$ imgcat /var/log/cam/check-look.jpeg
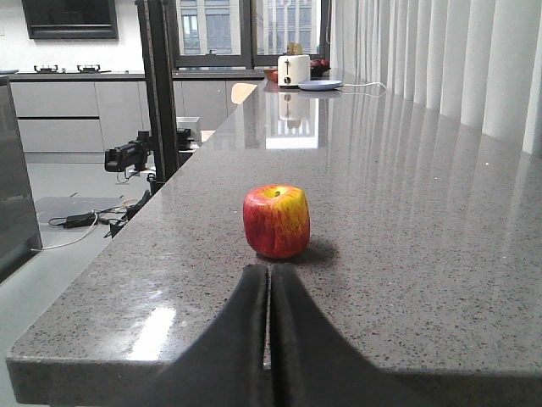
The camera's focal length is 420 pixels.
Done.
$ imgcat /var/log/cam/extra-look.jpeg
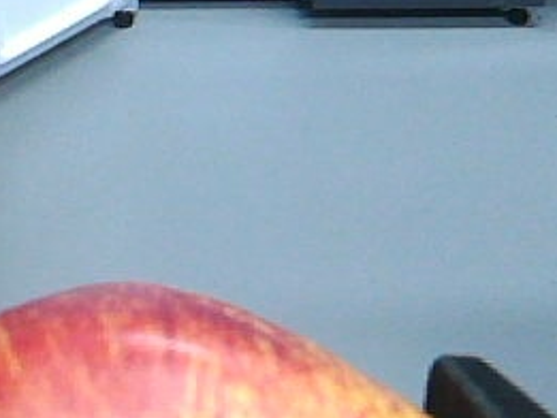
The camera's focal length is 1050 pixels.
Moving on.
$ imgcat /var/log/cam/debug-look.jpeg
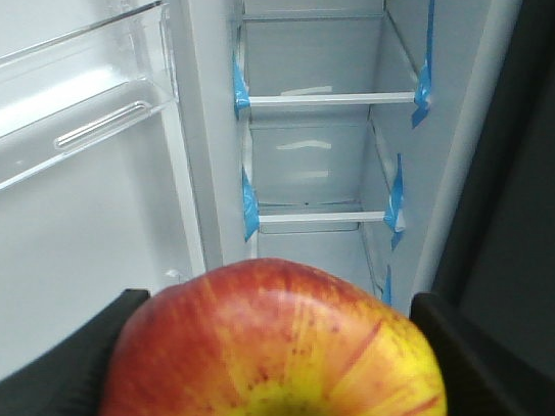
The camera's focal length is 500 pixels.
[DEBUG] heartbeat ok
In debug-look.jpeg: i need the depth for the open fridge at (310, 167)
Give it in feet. 4.2
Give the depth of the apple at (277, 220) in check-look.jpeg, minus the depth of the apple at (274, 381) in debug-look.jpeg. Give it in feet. 1.0
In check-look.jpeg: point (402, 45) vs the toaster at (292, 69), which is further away toaster at (292, 69)
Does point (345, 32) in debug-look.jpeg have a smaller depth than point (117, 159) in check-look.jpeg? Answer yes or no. Yes.
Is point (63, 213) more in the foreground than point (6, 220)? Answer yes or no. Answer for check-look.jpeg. No.
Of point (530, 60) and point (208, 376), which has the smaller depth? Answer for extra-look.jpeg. point (208, 376)
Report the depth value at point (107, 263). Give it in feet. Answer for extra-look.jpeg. 5.4
